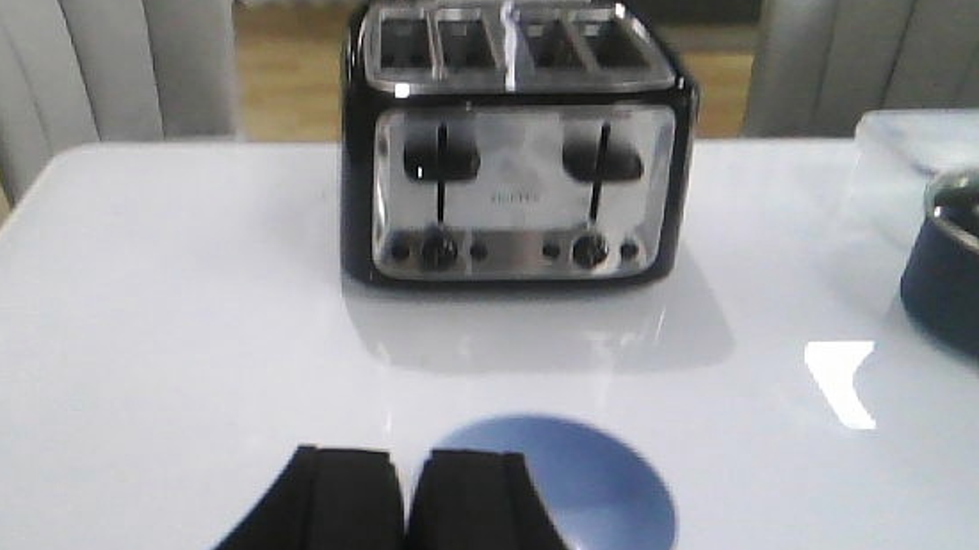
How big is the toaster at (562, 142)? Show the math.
Physical span ≈ 24.9 cm
Endpoints: (342, 142), (691, 142)
Span in the image = 691 - 342 = 349 px
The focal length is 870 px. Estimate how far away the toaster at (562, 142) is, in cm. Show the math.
Distance from the camera = focal length × physical span / span in the image = 870 × 24.9 / 349 = 62.1 cm
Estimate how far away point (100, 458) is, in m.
0.549
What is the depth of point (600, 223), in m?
0.656
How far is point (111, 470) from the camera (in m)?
0.539
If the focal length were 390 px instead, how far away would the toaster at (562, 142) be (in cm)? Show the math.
Distance from the camera = focal length × physical span / span in the image = 390 × 24.9 / 349 = 27.8 cm
